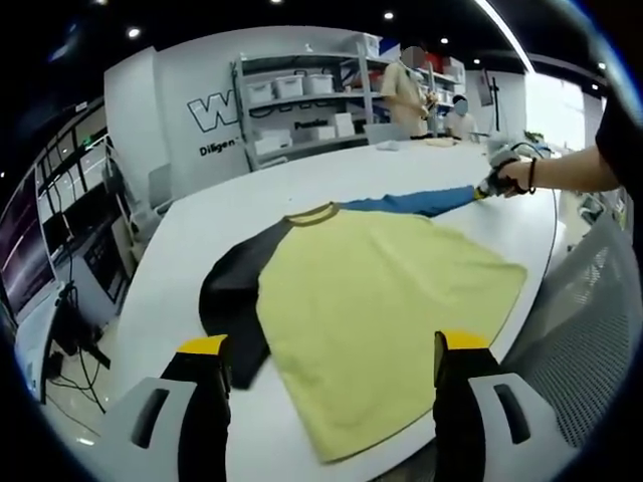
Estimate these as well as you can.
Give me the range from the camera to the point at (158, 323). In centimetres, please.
25.0 cm.
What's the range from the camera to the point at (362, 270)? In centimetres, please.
30.5 cm.
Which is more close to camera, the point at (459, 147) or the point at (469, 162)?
The point at (469, 162).
